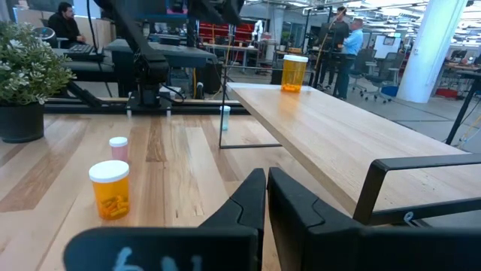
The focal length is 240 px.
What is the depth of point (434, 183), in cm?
18.4
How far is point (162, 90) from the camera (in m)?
0.818
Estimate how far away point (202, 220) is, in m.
0.333
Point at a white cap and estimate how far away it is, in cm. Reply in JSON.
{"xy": [109, 172], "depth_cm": 30.0}
